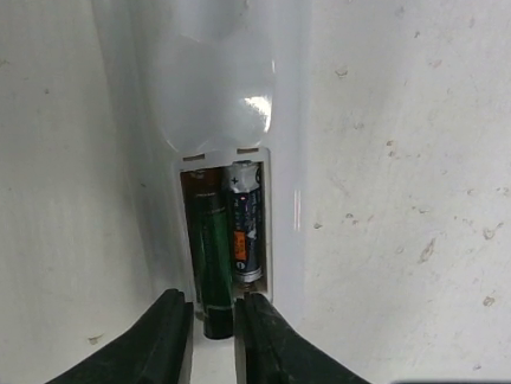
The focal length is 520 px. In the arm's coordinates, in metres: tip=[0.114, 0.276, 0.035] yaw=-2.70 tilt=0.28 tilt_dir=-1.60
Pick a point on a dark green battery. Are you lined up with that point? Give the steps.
Dark green battery: pixel (206, 205)
Going straight down, the gripper lands at: (211, 300)
Gap right in the picture: about -0.001 m
Gap up in the picture: about 0.030 m
Picture right, in the arm's axes = (cos(yaw), sin(yaw)) = (cos(-2.70), sin(-2.70)) = (-0.904, -0.427)
Picture up, in the arm's axes = (-sin(yaw), cos(yaw)) = (0.427, -0.904)
Move = gap right * picture right + gap up * picture up = -0.001 * (-0.904, -0.427) + 0.030 * (0.427, -0.904) = (0.014, -0.027) m
Goal = tip + move = (0.114, 0.276) + (0.014, -0.027) = (0.128, 0.249) m
Distance to move = sqrt(0.014^2 + (-0.027)^2) = 0.030 m
Lined up (within 0.02 m)? 0.030 >= 0.02, so no
